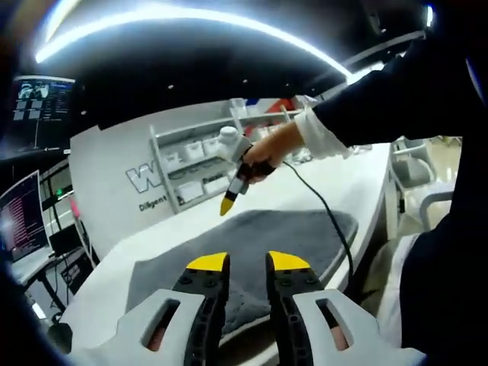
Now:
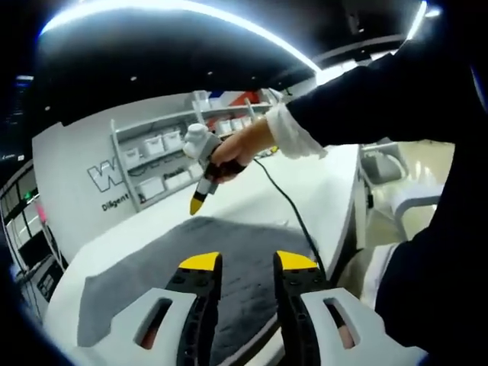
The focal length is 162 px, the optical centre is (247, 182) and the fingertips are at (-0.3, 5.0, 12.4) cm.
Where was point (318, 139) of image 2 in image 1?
[342, 140]
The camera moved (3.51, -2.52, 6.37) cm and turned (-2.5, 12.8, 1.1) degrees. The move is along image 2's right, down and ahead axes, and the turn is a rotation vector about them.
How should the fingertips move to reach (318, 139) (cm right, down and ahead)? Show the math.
Match in image 1: (342, 140)
Lens distortion: too large to triangulate
Estimated depth: about 24.8 cm
Right of the camera: about 12.0 cm
Down from the camera: about -7.2 cm
Offset = (right, down, depth) - fingertips = (12.0, -7.2, 24.8) - (-0.3, 5.0, 12.4) = (12.3, -12.2, 12.4) cm
Between the fingers? no
